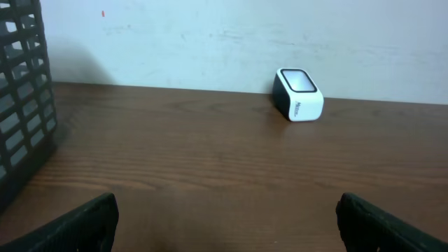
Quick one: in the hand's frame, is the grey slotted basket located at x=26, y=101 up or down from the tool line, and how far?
0.021 metres down
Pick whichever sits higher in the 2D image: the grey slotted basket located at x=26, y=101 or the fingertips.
the grey slotted basket located at x=26, y=101
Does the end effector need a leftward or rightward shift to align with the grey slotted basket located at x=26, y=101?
left
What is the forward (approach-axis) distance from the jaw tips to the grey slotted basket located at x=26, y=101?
0.188 metres
